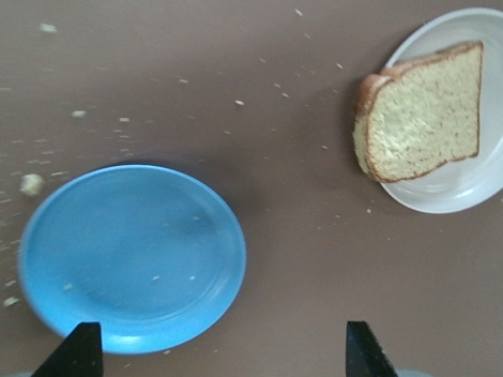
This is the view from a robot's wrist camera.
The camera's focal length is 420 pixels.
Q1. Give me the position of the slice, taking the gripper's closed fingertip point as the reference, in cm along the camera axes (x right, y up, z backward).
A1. (15.7, 12.1, -20.1)

